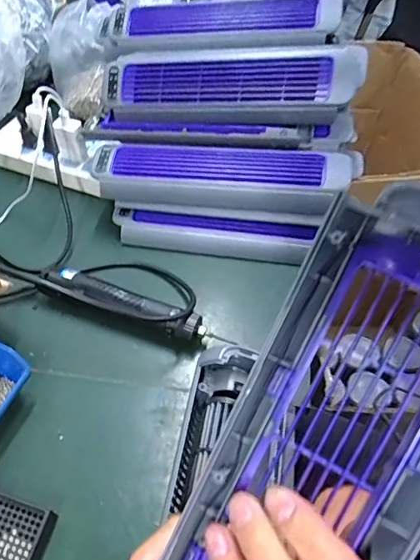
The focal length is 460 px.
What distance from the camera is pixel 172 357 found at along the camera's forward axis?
502 mm

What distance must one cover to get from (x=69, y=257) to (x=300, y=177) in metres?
0.304

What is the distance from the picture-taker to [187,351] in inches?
19.82

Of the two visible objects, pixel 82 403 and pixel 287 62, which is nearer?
pixel 82 403

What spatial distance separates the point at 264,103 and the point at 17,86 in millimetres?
400

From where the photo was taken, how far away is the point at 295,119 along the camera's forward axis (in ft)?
2.006

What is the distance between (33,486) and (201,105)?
1.590ft

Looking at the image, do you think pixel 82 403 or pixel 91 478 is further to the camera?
pixel 82 403

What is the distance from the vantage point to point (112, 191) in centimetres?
58.7

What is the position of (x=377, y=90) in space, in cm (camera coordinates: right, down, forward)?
(47.7, -55.4, 156.8)

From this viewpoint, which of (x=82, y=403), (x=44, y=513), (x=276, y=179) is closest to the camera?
(x=44, y=513)

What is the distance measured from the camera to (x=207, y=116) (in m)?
0.617

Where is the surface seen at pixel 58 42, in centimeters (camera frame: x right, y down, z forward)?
(-24.8, -37.4, 74.6)

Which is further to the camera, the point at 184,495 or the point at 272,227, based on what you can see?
the point at 272,227

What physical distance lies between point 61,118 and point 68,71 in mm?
266

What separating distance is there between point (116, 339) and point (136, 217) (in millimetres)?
171

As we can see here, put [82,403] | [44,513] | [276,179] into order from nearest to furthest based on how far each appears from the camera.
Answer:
[44,513]
[82,403]
[276,179]

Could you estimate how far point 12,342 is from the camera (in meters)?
0.500

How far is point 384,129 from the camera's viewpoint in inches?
64.42

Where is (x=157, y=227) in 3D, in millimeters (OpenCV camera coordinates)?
(-72, -64, 597)

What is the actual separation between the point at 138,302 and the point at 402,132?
1358 millimetres

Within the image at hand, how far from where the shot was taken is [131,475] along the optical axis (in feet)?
1.345

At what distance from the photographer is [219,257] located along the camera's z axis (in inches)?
23.71
